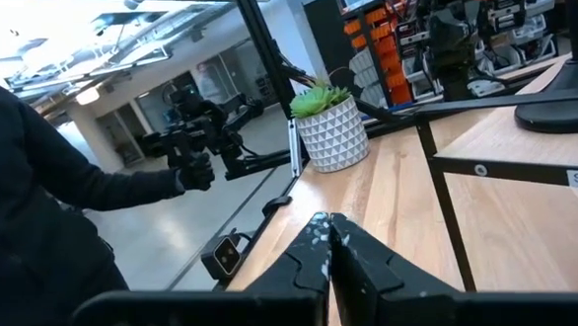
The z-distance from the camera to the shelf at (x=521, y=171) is 6 inches.
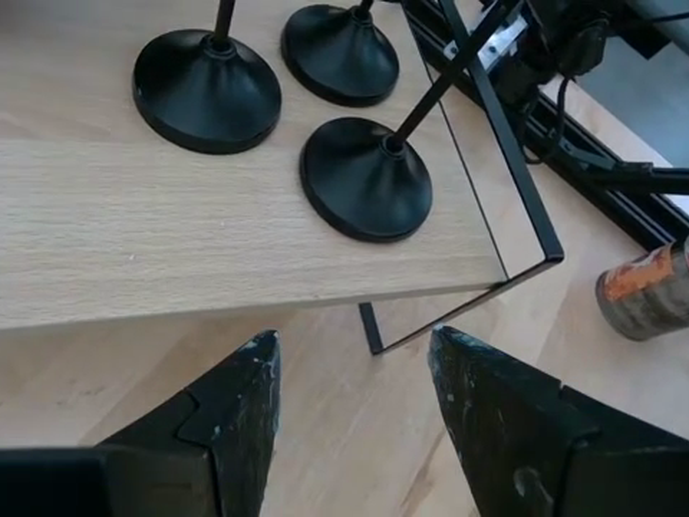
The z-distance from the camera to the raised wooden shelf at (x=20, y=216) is 6 inches.
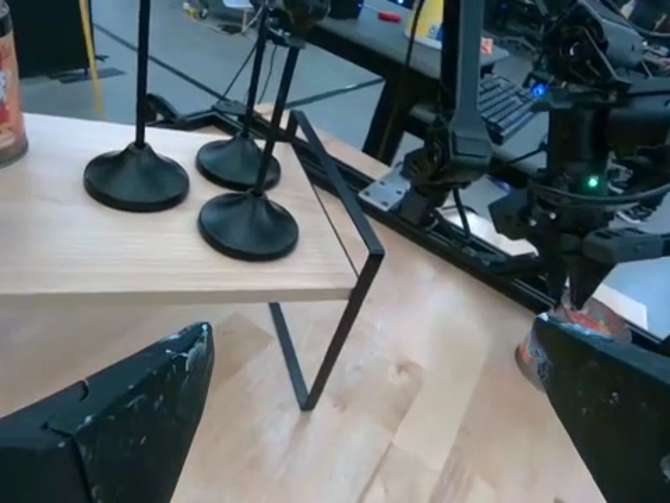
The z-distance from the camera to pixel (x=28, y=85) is 90 inches.
